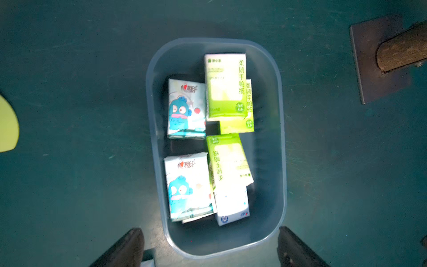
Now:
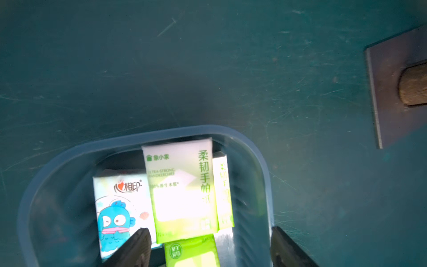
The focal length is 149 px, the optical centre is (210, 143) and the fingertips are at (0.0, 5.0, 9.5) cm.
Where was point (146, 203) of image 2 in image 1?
[198, 102]
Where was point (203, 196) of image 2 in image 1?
[239, 88]
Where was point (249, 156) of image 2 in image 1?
[269, 70]
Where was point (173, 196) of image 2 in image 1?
[222, 85]
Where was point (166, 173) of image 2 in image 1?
[219, 70]
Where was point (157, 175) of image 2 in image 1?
[214, 71]
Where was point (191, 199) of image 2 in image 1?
[232, 89]
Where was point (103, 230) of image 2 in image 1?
[172, 114]
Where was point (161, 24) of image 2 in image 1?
out of view
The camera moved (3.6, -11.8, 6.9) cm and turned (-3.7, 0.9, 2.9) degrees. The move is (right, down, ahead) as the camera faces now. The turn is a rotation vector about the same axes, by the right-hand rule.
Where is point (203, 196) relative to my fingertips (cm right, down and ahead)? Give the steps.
In image 1: (239, 88)
Lens distortion: small, but non-square pixels can throw off triangulation
Depth ≈ 11.8 cm
Right of the camera ≈ -0.6 cm
Down from the camera ≈ 3.9 cm
Offset = (right, down, depth) - fingertips = (-0.6, 3.9, 11.8) - (0.0, 5.0, 9.5) = (-0.6, -1.1, 2.3) cm
Between the fingers? no
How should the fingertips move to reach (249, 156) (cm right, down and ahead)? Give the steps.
In image 1: (269, 70)
Lens distortion: small, but non-square pixels can throw off triangulation
Depth ≈ 12.4 cm
Right of the camera = (x - centre x) * depth / focal length = (249 - 210) * 12.4 / 149 = 3.2 cm
Down from the camera = (y - centre y) * depth / focal length = (156 - 143) * 12.4 / 149 = 1.1 cm
Offset = (right, down, depth) - fingertips = (3.2, 1.1, 12.4) - (0.0, 5.0, 9.5) = (3.2, -3.9, 2.9) cm
Between the fingers? no
